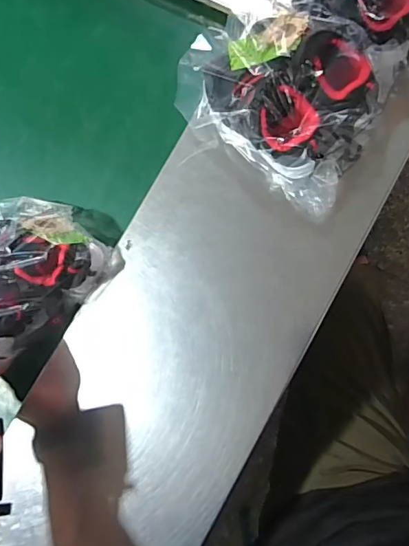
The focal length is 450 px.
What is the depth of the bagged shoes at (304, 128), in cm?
48.0
